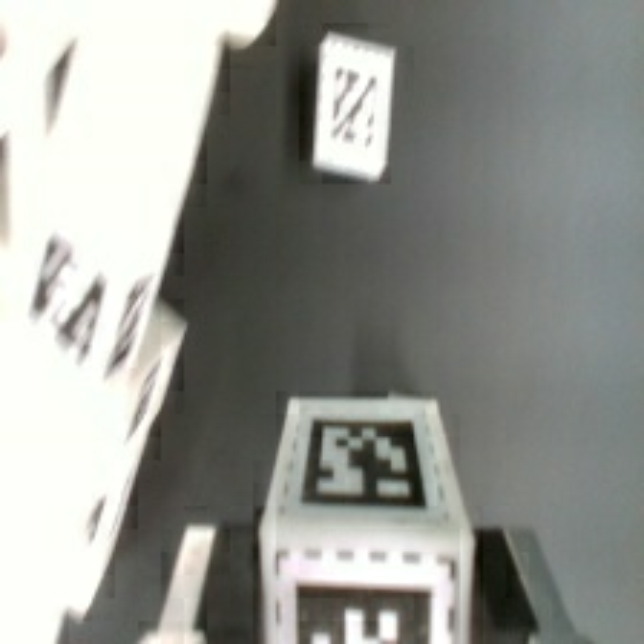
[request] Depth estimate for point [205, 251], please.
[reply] ~9.5 inches
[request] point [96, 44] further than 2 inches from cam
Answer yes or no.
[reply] yes
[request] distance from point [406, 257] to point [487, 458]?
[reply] ~3.1 inches
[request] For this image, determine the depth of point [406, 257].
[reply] ~9.5 inches
